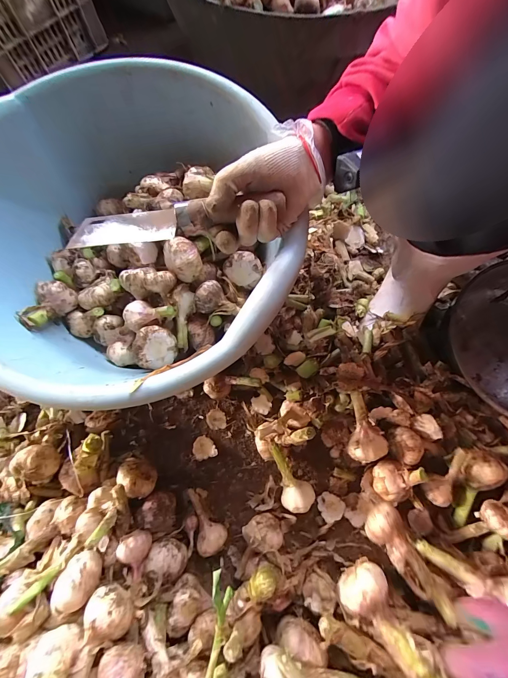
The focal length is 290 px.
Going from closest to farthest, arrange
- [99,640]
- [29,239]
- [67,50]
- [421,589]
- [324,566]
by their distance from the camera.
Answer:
[99,640] → [421,589] → [324,566] → [29,239] → [67,50]

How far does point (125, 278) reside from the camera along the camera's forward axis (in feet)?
1.374

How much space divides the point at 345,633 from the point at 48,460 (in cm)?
44.4

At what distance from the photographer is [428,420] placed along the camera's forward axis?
438mm

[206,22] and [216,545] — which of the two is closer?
[216,545]

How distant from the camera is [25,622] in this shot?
1.038 feet

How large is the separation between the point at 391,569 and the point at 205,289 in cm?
49.2

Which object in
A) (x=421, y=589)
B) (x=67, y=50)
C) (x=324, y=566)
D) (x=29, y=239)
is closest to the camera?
(x=421, y=589)

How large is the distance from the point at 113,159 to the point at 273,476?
603 millimetres

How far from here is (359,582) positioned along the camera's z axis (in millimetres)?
340

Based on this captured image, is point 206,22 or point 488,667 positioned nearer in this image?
point 488,667

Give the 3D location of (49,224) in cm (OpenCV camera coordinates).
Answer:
(-35.7, -19.9, 49.8)

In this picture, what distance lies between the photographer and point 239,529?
449mm

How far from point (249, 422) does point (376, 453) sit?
0.206 metres

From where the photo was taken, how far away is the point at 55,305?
1.403 ft

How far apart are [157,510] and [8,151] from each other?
57.2 cm

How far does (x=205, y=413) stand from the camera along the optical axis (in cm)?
50.5

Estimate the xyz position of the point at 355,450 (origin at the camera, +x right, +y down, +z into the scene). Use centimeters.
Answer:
(15.5, 17.1, 43.6)

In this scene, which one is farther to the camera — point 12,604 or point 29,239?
point 29,239

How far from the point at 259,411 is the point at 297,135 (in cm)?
39.8

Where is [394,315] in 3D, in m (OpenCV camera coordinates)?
(0.238, -0.040, 0.484)

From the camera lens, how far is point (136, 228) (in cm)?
31.8

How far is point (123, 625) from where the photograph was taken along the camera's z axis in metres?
0.315
